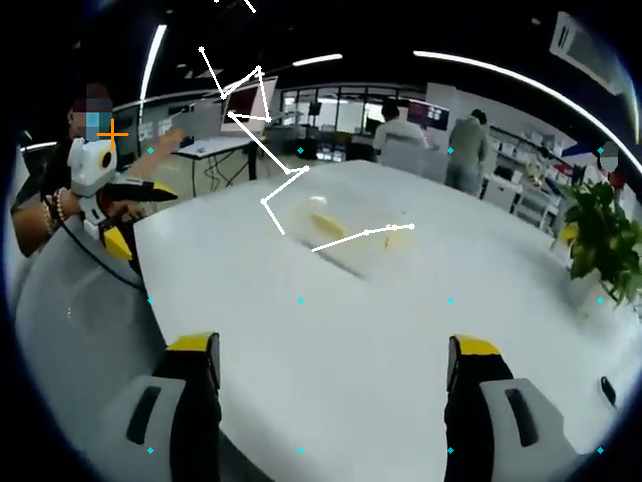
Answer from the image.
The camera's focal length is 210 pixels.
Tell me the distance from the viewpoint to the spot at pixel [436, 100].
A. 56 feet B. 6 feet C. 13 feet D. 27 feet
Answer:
C
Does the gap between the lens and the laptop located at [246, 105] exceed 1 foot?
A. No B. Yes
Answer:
B
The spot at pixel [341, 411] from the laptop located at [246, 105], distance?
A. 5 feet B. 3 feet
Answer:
B
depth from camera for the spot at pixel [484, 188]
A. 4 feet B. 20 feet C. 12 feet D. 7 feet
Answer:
D
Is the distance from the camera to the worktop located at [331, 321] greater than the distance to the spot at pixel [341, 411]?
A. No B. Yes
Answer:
B
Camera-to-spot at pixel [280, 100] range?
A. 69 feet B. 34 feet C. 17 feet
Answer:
C
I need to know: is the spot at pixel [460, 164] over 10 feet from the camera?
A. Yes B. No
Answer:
B
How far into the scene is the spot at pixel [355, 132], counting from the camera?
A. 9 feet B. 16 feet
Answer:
B
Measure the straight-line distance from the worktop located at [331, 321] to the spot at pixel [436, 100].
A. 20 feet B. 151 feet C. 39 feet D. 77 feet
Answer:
A
